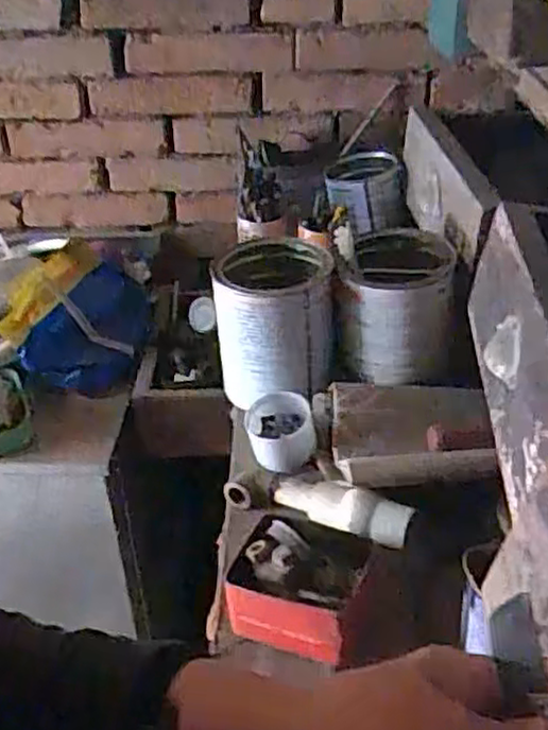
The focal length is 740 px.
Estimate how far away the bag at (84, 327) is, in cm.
105.5
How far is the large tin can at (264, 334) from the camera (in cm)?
81.5
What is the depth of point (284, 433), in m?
0.721
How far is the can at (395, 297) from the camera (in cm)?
81.2
